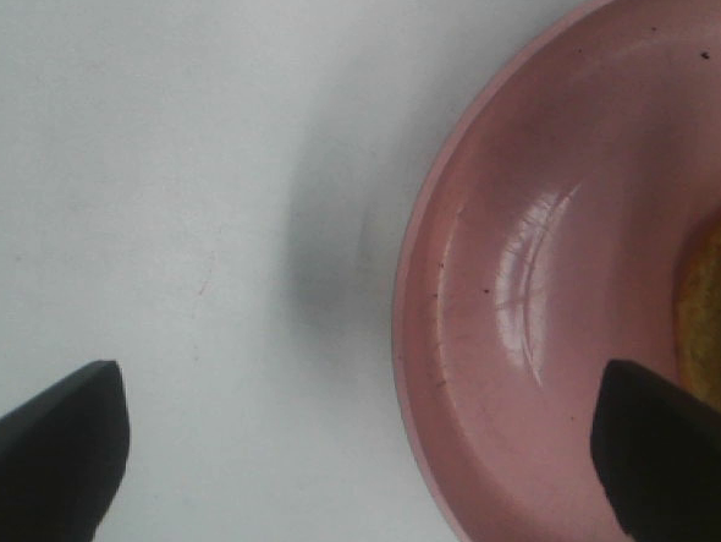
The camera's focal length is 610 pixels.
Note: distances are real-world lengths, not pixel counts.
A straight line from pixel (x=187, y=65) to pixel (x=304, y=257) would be 7.1 centimeters long.
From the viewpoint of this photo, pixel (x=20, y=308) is 20.0 centimeters away.
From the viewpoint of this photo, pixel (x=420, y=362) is 19.3 centimeters away.
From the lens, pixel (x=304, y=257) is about 20.0 centimeters away.
